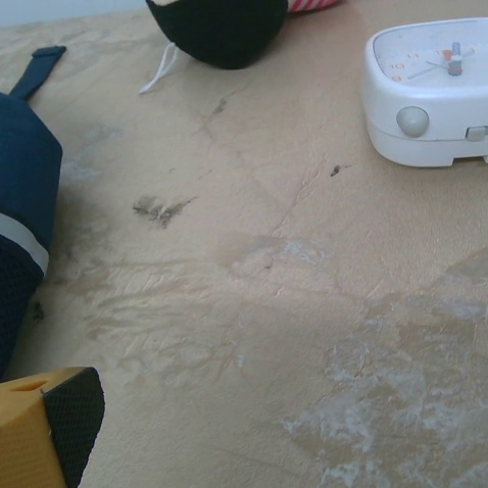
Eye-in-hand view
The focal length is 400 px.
Pointing the TCP at the pink plush doll at pixel (221, 26) means moving it in the image up.
For the tool tip to get to the white rounded square clock box at pixel (466, 92), move it 3 inches to the right, 2 inches up and 4 inches forward.
The side offset from the fingertips to the pink plush doll at pixel (221, 26) works out to 2 inches to the left.
The pink plush doll at pixel (221, 26) is at a depth of 10 inches.
